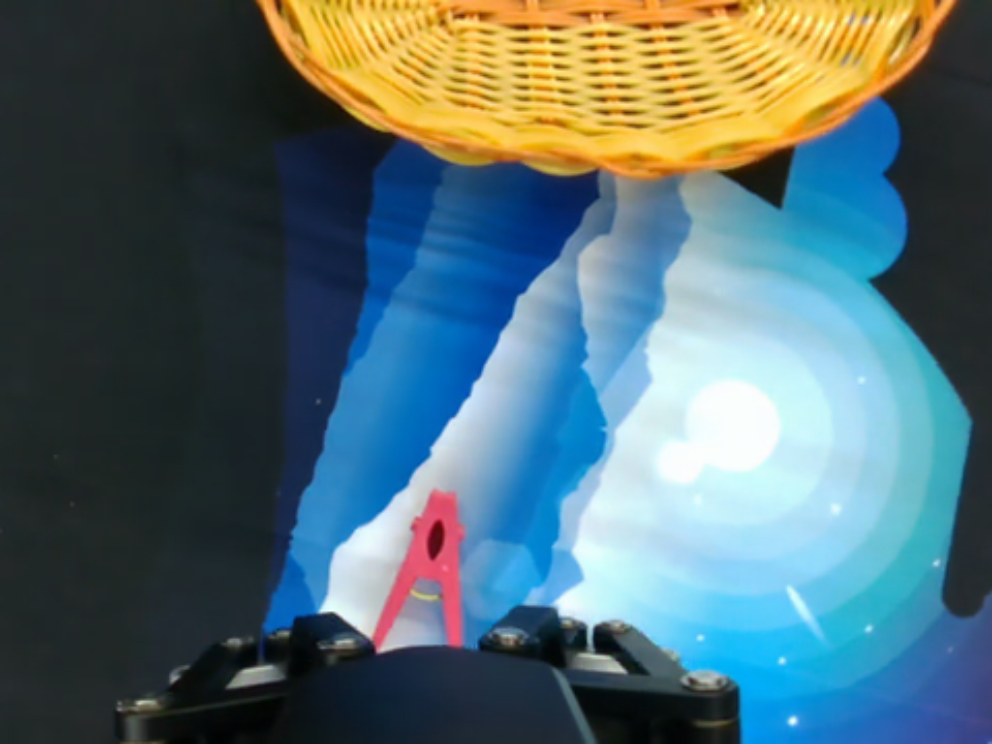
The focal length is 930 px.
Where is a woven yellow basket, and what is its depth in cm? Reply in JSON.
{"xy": [643, 89], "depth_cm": 30.4}
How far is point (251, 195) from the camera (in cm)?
31.0
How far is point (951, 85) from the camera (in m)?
0.32
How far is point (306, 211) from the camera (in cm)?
30.9
